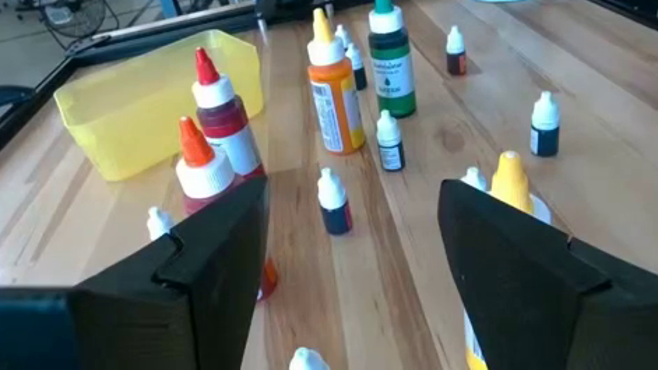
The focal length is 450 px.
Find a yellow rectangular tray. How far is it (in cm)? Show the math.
Location: (151, 106)
Edge pixels: (74, 140), (259, 61)
Size in pixels = sqrt((259 - 74)^2 + (140 - 61)^2) = 201 px
Actual size: about 18.5 cm
Depth = focal length * actual size / size in pixels = 450 * 18.5 / 201 = 41.4 cm
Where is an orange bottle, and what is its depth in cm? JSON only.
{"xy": [335, 88], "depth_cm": 35.2}
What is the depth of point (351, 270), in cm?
27.9
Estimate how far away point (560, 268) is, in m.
0.065
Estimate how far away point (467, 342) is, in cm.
20.7
